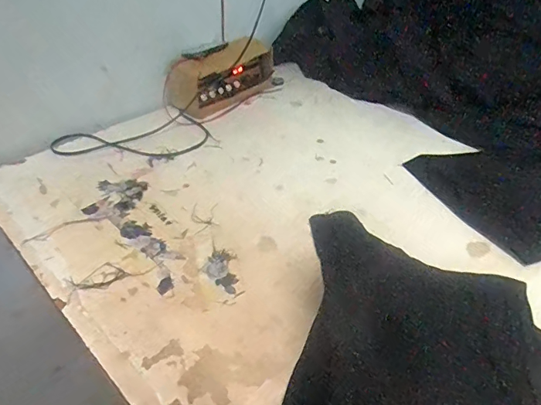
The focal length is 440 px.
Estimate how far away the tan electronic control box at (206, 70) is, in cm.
76.3
